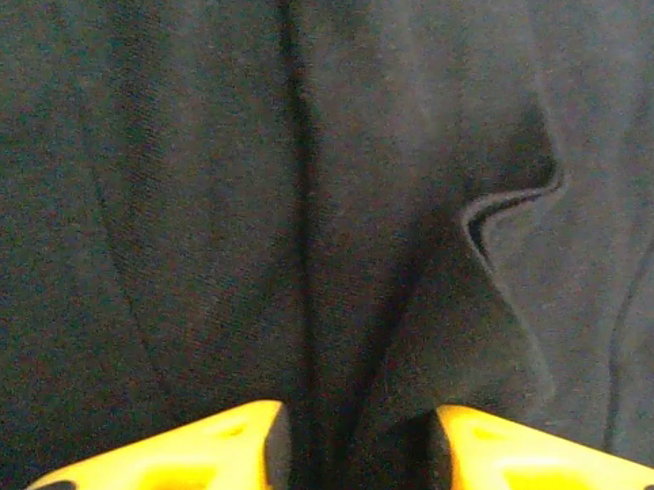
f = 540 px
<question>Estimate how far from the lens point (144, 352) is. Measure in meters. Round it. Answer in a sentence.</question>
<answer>Point (144, 352) appears at a camera distance of 0.09 m.</answer>
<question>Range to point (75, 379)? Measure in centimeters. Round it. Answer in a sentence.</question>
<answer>Point (75, 379) sits 9 cm from the camera.</answer>
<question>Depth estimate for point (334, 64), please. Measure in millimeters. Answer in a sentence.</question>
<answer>Point (334, 64) lies at roughly 111 mm from the camera.</answer>
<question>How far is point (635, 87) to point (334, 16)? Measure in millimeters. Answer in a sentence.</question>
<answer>Measured point to point, point (635, 87) and point (334, 16) are 105 mm apart.</answer>
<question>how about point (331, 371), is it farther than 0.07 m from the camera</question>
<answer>yep</answer>
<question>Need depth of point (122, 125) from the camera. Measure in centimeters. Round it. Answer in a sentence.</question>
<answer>From the lens, point (122, 125) is about 10 cm away.</answer>
